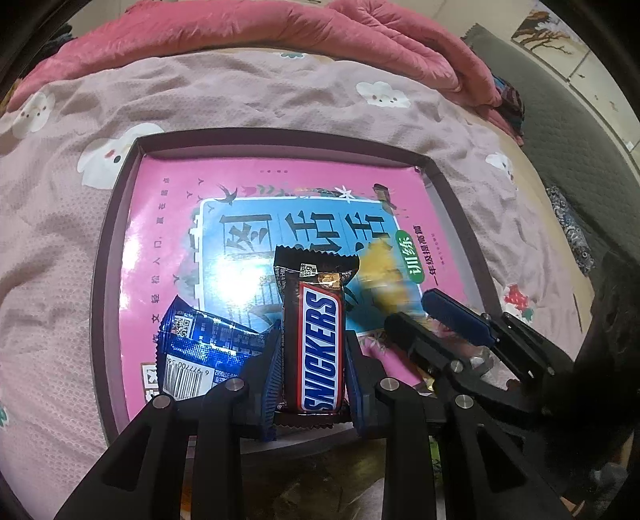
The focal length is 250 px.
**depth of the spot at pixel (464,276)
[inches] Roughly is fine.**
Around 9 in.

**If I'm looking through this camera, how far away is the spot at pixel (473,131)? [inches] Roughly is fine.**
Maybe 16 in.

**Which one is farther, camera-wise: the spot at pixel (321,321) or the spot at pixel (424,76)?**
The spot at pixel (424,76) is the more distant one.

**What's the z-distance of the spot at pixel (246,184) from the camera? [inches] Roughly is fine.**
Its depth is about 7 in.

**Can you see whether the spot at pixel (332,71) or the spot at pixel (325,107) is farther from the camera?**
The spot at pixel (332,71) is the more distant one.

